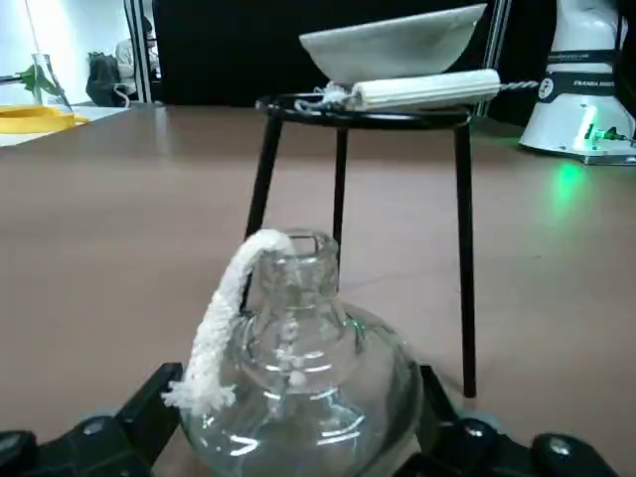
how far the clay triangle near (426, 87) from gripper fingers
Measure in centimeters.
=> 11.5 centimeters
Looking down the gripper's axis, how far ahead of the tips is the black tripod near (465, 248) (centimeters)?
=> 0.8 centimeters
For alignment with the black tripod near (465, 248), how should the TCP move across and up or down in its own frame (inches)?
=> 2.7 inches to the right, then 1.9 inches up
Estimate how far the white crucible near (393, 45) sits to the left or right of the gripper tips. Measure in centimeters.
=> 3.2 centimeters to the right
